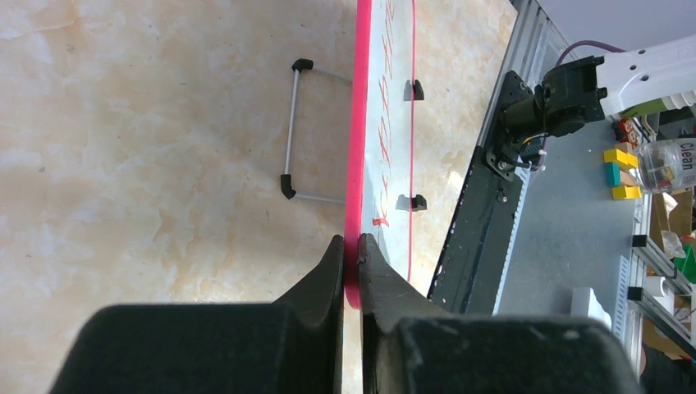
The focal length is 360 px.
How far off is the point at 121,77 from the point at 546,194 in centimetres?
64.0

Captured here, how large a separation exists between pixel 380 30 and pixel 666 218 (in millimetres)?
1059

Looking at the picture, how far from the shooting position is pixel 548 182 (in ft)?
2.091

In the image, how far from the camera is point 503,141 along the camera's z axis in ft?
1.860

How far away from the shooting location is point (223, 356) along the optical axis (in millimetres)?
33

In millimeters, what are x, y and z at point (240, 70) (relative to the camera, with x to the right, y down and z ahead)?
(-115, -128, 357)

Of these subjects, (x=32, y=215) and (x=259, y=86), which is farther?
(x=259, y=86)

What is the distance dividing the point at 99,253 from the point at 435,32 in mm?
503

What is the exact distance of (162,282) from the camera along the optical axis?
0.295 meters

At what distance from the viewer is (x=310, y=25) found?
411 mm

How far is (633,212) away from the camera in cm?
82.6

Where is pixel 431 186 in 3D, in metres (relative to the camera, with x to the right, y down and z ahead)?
(0.105, -0.014, 0.480)

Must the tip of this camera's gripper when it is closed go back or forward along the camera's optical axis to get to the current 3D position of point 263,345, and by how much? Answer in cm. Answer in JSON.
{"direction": "back", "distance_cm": 11.6}

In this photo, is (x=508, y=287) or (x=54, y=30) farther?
(x=508, y=287)

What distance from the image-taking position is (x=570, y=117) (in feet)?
1.550

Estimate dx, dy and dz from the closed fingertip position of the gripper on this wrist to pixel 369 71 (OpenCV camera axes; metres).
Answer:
(0.007, -0.075, 0.009)

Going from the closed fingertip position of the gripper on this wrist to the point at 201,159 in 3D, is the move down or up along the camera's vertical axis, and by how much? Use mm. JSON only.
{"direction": "up", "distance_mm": 54}

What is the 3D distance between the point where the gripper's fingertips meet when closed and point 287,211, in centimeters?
22.5

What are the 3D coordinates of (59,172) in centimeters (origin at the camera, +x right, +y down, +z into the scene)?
(-22.6, -1.9, 26.9)

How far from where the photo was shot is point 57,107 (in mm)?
273

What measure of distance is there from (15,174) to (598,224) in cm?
88.6

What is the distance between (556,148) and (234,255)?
2.040 ft

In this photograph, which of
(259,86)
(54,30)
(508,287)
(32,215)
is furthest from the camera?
(508,287)

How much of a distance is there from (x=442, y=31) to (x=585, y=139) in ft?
1.408

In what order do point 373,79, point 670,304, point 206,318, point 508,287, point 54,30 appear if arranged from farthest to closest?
point 670,304, point 508,287, point 54,30, point 373,79, point 206,318

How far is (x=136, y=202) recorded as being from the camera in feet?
0.962

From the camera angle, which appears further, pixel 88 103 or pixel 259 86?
pixel 259 86
